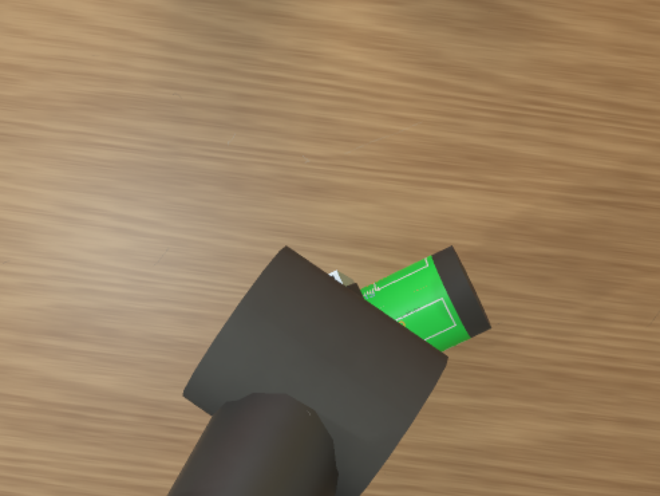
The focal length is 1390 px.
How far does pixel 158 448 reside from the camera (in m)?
1.014

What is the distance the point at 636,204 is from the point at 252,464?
50.0cm

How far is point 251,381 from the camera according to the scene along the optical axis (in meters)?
0.637

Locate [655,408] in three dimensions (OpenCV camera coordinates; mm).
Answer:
(238, 117, 1014)

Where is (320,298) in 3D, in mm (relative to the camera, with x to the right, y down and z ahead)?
(-4, 23, 650)

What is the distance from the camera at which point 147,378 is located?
1017 millimetres

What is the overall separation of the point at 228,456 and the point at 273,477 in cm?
2.3

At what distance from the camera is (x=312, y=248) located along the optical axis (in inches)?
40.26

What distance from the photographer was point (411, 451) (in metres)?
1.013

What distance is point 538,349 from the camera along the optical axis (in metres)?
1.017

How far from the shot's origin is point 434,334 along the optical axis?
2.959ft

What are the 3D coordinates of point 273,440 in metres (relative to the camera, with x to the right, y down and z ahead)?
(-0.025, 0.086, 0.624)

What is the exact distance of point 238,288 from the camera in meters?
1.021

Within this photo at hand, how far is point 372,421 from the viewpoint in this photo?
2.075 feet
